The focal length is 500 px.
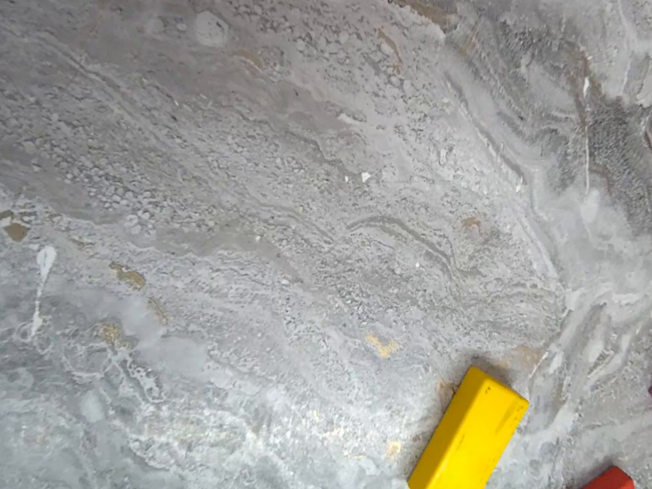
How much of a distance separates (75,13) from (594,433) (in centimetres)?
28.3

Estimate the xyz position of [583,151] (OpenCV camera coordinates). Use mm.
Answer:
(120, -40, 214)

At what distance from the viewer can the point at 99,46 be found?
16.9cm

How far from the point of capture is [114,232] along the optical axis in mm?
180

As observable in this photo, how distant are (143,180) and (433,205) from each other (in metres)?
0.105

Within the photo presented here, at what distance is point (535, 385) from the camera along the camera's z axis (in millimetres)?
233

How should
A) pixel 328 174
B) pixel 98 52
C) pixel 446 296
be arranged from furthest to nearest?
pixel 446 296
pixel 328 174
pixel 98 52

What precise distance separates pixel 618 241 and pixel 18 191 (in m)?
0.244

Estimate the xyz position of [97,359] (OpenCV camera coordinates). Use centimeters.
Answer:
(-7.4, 3.6, 18.7)

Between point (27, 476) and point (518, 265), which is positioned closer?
point (27, 476)

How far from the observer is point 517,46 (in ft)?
0.646

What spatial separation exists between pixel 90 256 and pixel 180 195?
33 mm

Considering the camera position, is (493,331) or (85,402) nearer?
(85,402)

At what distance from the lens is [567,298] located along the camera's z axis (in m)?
0.227

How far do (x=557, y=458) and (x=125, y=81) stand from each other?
0.818ft

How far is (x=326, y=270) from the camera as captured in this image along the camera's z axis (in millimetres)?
198

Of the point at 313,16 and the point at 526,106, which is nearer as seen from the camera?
the point at 313,16

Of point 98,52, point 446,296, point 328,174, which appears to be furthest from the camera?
point 446,296

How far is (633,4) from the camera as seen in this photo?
0.205 meters

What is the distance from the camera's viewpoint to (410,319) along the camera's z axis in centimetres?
21.0

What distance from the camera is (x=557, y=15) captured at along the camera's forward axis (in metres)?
0.198

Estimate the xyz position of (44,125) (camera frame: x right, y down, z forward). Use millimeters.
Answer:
(-82, -34, 170)

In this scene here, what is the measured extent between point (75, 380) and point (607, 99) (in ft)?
0.779
